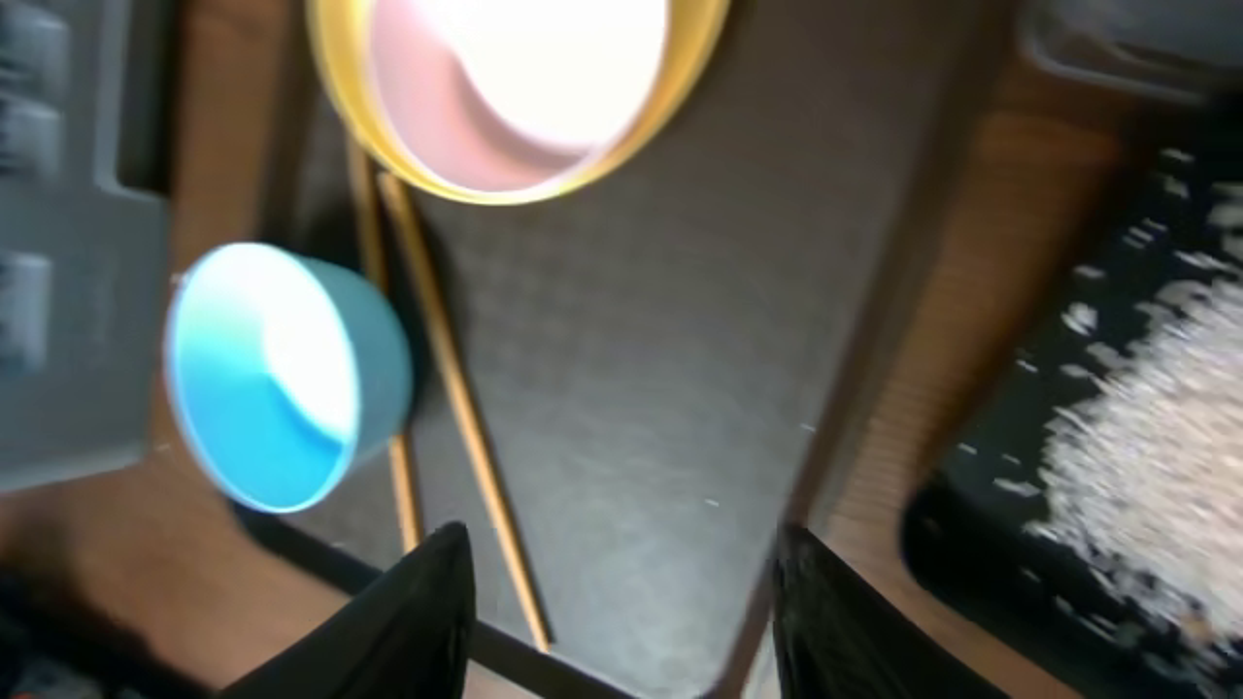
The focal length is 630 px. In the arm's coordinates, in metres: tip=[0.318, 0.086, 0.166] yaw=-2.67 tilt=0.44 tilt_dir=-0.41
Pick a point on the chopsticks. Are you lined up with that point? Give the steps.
Chopsticks: pixel (457, 397)
Going straight down, the gripper lands at: (740, 392)
Gap right in the image: about -0.132 m
Gap up in the image: about -0.009 m
Image right, in the arm's axes = (cos(yaw), sin(yaw)) = (cos(-2.67), sin(-2.67)) = (-0.891, -0.454)
Image up, in the arm's axes = (-sin(yaw), cos(yaw)) = (0.454, -0.891)
Move = gap right * image right + gap up * image up = -0.132 * (-0.891, -0.454) + (-0.009) * (0.454, -0.891) = (0.114, 0.068) m
New position = tip + move = (0.318, 0.086) + (0.114, 0.068) = (0.432, 0.154) m
Length of the move = sqrt(0.114^2 + 0.068^2) = 0.133 m
Lined up (within 0.02 m)? 0.133 >= 0.02, so no
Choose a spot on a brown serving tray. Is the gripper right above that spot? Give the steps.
Brown serving tray: pixel (739, 332)
Going straight down, the gripper lands at: (740, 392)
Gap right in the image: about -0.001 m
Gap up in the image: about 0.025 m
Image right, in the arm's axes = (cos(yaw), sin(yaw)) = (cos(-2.67), sin(-2.67)) = (-0.891, -0.454)
Image up, in the arm's axes = (-sin(yaw), cos(yaw)) = (0.454, -0.891)
Move = gap right * image right + gap up * image up = -0.001 * (-0.891, -0.454) + 0.025 * (0.454, -0.891) = (0.012, -0.022) m
New position = tip + move = (0.318, 0.086) + (0.012, -0.022) = (0.330, 0.064) m
Length of the move = sqrt(0.012^2 + (-0.022)^2) = 0.025 m
Lined up (within 0.02 m)? 0.025 >= 0.02, so no
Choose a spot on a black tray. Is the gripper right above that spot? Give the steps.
Black tray: pixel (991, 544)
Going straight down, the gripper lands at: (740, 392)
Gap right in the image: about 0.097 m
Gap up in the image: about -0.054 m
Image right, in the arm's axes = (cos(yaw), sin(yaw)) = (cos(-2.67), sin(-2.67)) = (-0.891, -0.454)
Image up, in the arm's axes = (-sin(yaw), cos(yaw)) = (0.454, -0.891)
Move = gap right * image right + gap up * image up = 0.097 * (-0.891, -0.454) + (-0.054) * (0.454, -0.891) = (-0.111, 0.004) m
New position = tip + move = (0.318, 0.086) + (-0.111, 0.004) = (0.207, 0.090) m
Length of the move = sqrt((-0.111)^2 + 0.004^2) = 0.111 m
Lined up (within 0.02 m)? 0.111 >= 0.02, so no
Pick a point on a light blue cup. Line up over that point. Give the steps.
Light blue cup: pixel (272, 379)
Going straight down, the gripper lands at: (740, 392)
Gap right in the image: about -0.246 m
Gap up in the image: about -0.006 m, ignoring height (the point only appears above the landing spot because of the viewpoint)
Image right, in the arm's axes = (cos(yaw), sin(yaw)) = (cos(-2.67), sin(-2.67)) = (-0.891, -0.454)
Image up, in the arm's axes = (-sin(yaw), cos(yaw)) = (0.454, -0.891)
Move = gap right * image right + gap up * image up = -0.246 * (-0.891, -0.454) + (-0.006) * (0.454, -0.891) = (0.216, 0.117) m
New position = tip + move = (0.318, 0.086) + (0.216, 0.117) = (0.534, 0.203) m
Length of the move = sqrt(0.216^2 + 0.117^2) = 0.246 m
Already lined up (within 0.02 m)? 0.246 >= 0.02, so no
